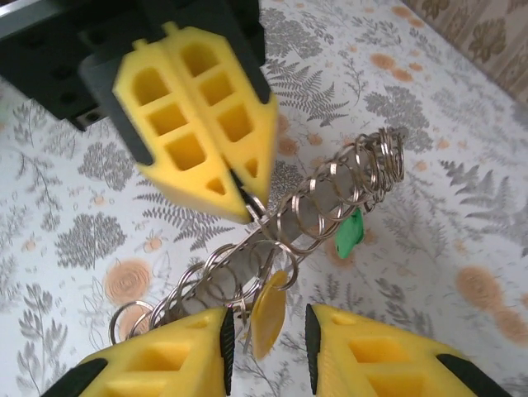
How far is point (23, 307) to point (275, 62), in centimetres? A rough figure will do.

I'd say 43 cm.

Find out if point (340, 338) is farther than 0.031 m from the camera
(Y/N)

Y

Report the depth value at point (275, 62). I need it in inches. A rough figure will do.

That's 19 in.

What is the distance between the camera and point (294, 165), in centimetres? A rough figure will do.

I'd estimate 38 cm.

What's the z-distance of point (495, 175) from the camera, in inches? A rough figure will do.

Its depth is about 16 in.

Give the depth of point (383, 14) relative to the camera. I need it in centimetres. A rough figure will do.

Somewhere near 60 cm.

